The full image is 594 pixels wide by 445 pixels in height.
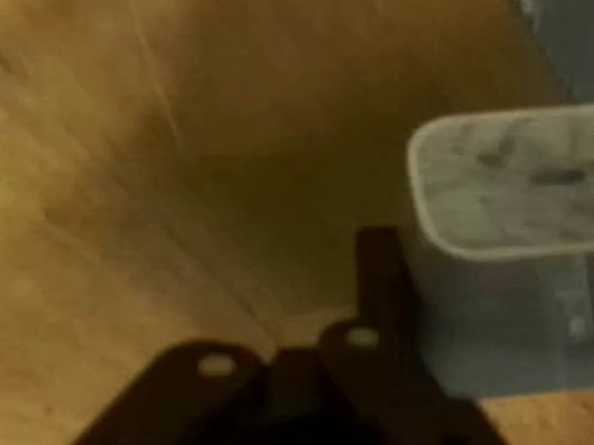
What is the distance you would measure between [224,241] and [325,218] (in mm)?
25

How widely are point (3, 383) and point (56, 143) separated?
6.6 centimetres

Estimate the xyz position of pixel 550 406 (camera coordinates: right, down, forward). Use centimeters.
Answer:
(6.7, 4.9, 23.5)

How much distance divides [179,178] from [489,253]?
4.15 inches

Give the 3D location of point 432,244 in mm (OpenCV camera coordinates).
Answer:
(19, 3, 128)

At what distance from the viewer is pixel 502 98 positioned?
8.06 inches

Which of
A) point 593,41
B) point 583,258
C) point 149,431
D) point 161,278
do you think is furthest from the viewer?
point 161,278

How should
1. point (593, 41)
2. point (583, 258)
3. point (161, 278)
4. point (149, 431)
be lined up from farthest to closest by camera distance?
point (161, 278) → point (593, 41) → point (583, 258) → point (149, 431)

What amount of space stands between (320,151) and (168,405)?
111 mm

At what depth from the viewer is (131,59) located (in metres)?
0.205

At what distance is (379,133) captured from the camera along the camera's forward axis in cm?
20.9

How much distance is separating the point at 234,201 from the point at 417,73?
0.169ft

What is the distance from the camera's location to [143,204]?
8.56 inches

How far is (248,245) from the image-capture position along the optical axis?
22.0 cm

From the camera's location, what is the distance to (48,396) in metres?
0.237

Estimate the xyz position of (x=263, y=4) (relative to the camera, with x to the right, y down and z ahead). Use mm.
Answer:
(-7, -47, 200)

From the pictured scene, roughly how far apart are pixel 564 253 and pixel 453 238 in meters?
0.016

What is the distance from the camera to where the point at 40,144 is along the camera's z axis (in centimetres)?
21.3

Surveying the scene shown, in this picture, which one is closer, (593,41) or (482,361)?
(482,361)

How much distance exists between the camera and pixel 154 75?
0.676ft

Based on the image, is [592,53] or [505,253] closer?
[505,253]

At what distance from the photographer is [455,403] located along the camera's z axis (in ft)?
0.327

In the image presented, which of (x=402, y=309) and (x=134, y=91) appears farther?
(x=134, y=91)
